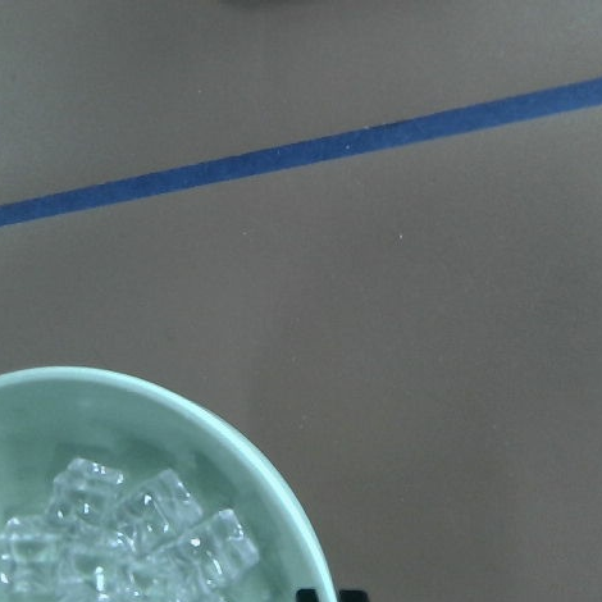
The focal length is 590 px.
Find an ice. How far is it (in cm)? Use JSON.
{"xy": [89, 487], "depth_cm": 19.9}
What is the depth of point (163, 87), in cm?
26.3
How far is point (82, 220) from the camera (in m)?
0.270
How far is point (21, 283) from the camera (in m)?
0.277
